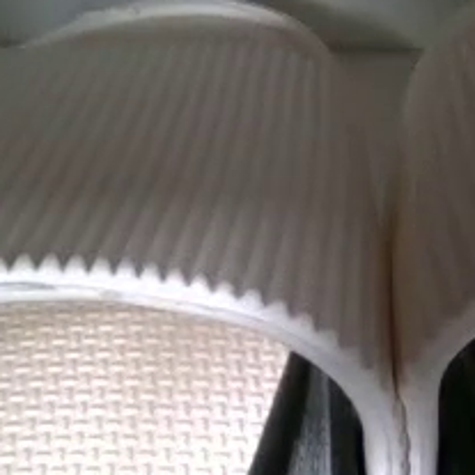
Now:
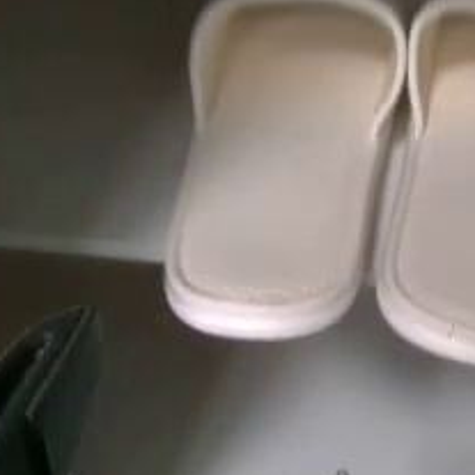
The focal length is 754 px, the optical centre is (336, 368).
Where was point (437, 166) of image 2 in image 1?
out of view
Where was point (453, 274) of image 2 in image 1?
out of view
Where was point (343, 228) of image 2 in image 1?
out of view
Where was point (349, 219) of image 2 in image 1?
out of view
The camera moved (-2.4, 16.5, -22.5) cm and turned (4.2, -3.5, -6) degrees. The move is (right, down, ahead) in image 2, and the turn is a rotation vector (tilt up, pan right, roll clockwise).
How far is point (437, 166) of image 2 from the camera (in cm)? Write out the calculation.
Match in image 1: out of view, so can't triangulate
Depth ~ 32.8 cm
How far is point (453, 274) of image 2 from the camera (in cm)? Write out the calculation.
Match in image 1: out of view, so can't triangulate
Depth ~ 29.6 cm
